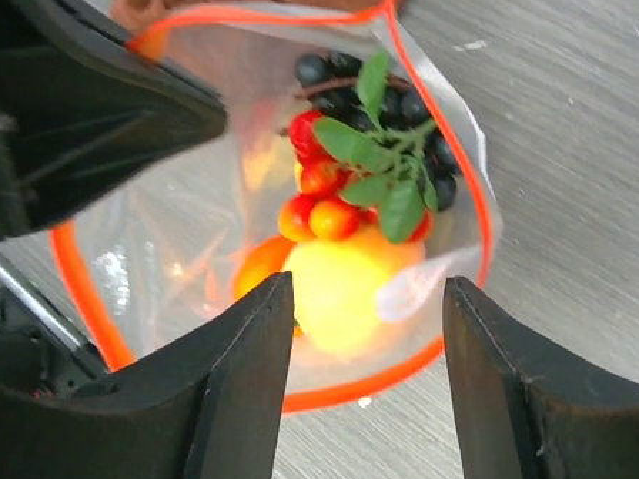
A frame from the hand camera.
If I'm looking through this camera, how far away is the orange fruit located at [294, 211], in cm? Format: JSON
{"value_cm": 29.5}
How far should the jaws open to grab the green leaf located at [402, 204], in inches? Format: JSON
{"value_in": 1.1}
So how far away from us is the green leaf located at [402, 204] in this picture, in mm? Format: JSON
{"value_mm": 287}
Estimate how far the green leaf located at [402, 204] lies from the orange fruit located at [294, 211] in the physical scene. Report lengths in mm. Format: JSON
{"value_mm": 57}
